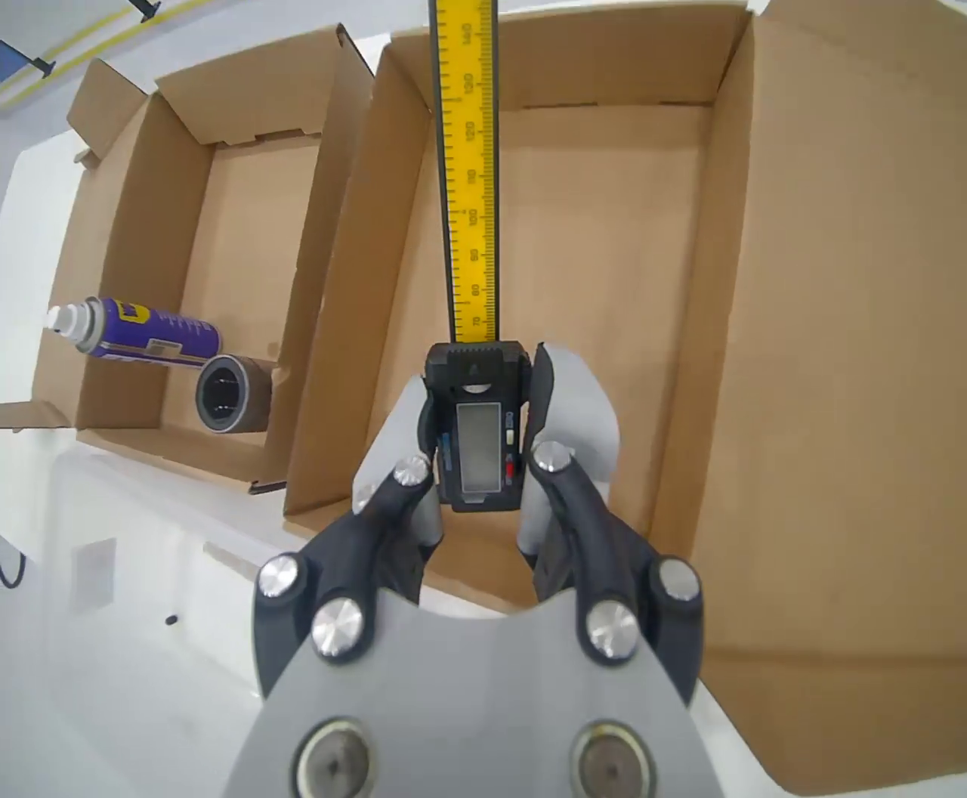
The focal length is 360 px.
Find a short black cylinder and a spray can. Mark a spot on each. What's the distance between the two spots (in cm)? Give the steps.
Short black cylinder: at (233, 391), depth ≈ 23.9 cm
Spray can: at (102, 328), depth ≈ 23.3 cm
Gap in the image plane ≈ 10.6 cm
Depth gap = 23.9 - 23.3 = 0.6 cm
Straight-line distance = sqrt(gap in the image plane^2 + depth gap^2) = sqrt(10.6^2 + 0.6^2) = 10.6 cm
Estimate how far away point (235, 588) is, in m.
0.291
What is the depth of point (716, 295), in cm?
17.4
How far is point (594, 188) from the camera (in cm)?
23.9
